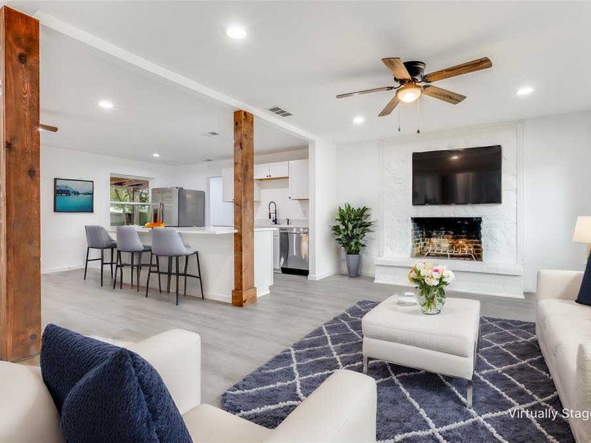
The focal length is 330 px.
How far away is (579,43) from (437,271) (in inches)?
91.2

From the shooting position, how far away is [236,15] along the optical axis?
7.70ft

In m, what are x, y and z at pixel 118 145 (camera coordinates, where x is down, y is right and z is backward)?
(-1.50, -3.47, -6.42)

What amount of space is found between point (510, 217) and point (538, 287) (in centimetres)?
248

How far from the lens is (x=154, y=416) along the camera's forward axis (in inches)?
23.7

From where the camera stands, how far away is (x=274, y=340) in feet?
9.83

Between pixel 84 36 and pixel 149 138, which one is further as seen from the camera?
pixel 149 138

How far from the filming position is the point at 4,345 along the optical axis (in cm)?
215

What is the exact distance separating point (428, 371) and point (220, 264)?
9.84 ft

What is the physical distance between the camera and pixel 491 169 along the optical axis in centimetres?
509

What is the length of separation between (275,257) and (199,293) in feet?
7.76

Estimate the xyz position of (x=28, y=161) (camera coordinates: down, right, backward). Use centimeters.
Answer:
(-41, -181, -222)

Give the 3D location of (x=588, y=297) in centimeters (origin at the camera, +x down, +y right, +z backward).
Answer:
(57, 221, -249)

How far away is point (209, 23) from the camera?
2439 millimetres

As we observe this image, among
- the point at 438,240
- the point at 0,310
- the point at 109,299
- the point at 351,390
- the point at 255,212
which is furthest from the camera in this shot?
the point at 255,212

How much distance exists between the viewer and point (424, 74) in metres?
3.26

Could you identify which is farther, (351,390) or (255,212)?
(255,212)

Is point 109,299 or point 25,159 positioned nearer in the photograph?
point 25,159

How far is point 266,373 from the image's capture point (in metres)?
2.35

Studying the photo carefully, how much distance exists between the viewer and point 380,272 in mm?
5581

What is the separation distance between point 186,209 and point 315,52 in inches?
233

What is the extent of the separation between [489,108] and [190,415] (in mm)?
4821

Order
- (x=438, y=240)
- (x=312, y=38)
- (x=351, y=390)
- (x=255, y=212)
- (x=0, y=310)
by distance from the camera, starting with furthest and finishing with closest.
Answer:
1. (x=255, y=212)
2. (x=438, y=240)
3. (x=312, y=38)
4. (x=0, y=310)
5. (x=351, y=390)
